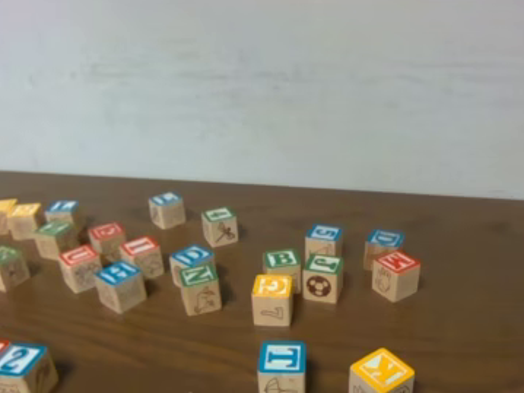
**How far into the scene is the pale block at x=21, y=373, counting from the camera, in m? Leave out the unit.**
0.305

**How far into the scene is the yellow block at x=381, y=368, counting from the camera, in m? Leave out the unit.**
0.299

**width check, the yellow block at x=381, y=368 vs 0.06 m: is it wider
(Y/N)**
N

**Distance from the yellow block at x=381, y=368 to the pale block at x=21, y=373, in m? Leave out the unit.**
0.232

